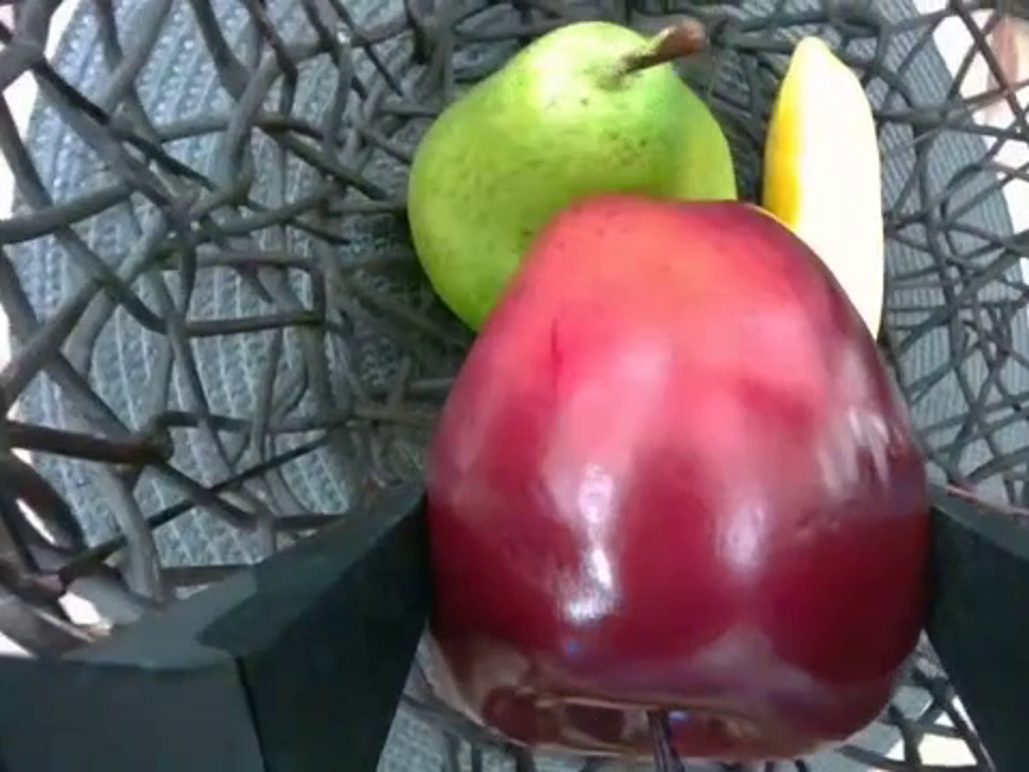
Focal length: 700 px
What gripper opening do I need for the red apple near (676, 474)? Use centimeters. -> approx. 6.9 cm
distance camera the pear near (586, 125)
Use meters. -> approx. 0.128 m
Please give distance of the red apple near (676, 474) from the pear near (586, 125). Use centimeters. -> approx. 7.4 cm
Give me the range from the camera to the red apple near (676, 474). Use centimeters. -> approx. 8.7 cm
